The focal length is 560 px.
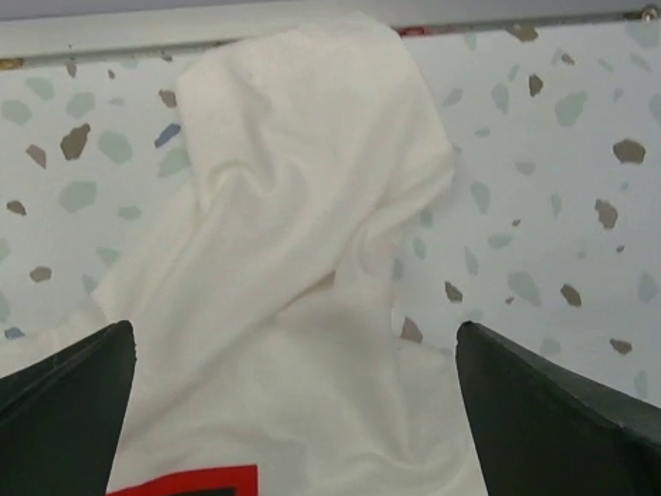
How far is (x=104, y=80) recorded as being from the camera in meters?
0.282

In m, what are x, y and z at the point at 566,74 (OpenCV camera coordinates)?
(0.132, -0.097, 0.323)

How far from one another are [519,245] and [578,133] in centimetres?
7.4

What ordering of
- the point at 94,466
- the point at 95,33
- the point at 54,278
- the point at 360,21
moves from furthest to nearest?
1. the point at 360,21
2. the point at 95,33
3. the point at 54,278
4. the point at 94,466

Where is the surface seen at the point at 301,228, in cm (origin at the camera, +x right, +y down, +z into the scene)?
(-1.5, -1.0, 28.7)

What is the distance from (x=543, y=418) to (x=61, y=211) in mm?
246

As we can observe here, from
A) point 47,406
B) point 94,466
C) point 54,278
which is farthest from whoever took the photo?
point 54,278

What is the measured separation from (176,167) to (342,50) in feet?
0.359

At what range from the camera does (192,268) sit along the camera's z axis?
27.2 cm

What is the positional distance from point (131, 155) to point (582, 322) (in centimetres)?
25.2

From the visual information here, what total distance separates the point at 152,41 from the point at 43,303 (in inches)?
6.02

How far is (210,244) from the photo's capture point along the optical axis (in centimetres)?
27.6

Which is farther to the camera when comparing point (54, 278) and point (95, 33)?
point (95, 33)

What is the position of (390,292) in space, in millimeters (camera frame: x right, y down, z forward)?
(31, 23, 288)

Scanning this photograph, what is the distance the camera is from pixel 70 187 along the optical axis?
0.891 feet

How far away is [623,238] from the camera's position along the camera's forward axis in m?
0.313

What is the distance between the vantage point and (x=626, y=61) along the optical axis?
33.0 cm

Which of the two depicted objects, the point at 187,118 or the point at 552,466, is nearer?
the point at 552,466

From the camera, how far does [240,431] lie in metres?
0.267

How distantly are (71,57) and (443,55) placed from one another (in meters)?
0.203

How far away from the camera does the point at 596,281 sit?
30.7 centimetres

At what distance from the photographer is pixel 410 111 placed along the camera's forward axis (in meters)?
0.305

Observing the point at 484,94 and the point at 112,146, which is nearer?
the point at 112,146
